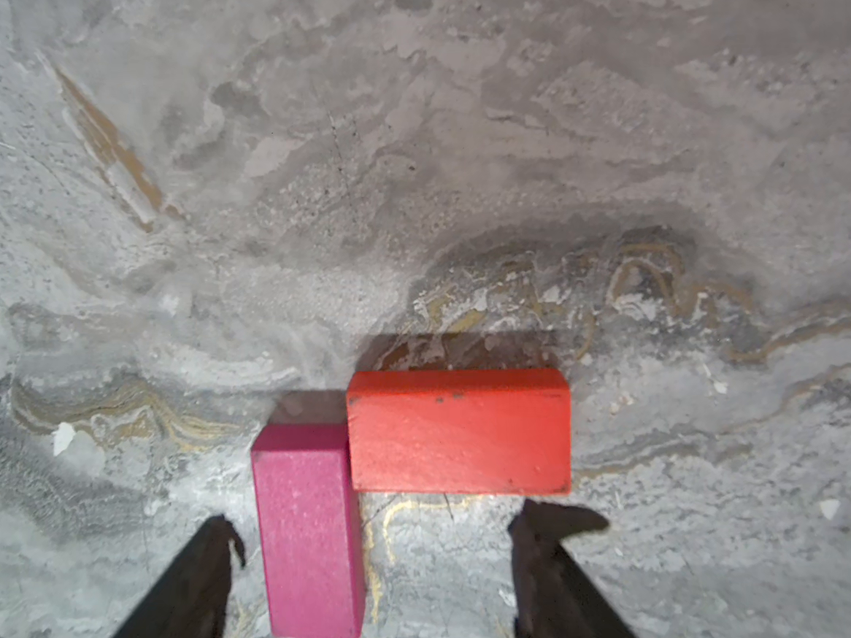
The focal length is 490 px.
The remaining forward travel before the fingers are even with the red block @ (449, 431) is 1.5in.
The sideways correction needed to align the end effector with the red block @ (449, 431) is 0.8in right.
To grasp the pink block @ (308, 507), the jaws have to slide left.
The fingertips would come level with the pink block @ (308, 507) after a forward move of 1.4in.
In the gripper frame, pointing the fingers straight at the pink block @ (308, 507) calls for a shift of 0.8in left and 1.3in down.
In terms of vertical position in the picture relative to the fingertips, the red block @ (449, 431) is further up.
